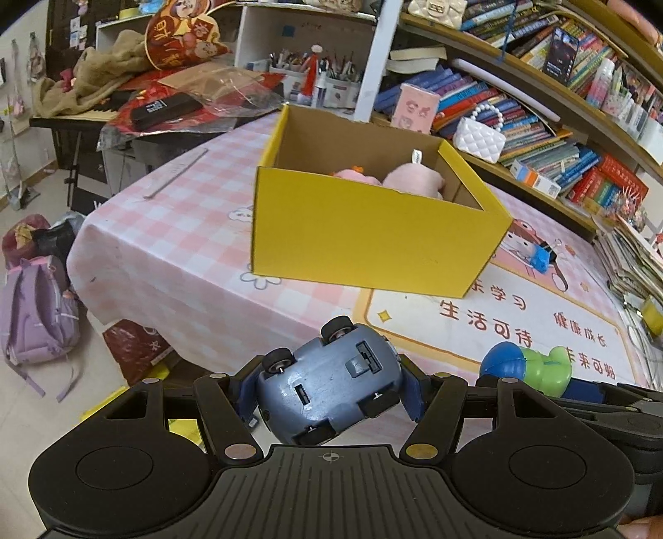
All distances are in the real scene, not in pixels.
The point at 559,416 and the point at 483,195 are 296 mm apart.
Seen from the camera, of the point at 127,181 and the point at 559,416 the further one is the point at 127,181.
In camera coordinates, the point at 483,195 has a depth of 304 mm.
A string stretched from the point at 431,233 to the point at 286,314 would measure 150 mm.
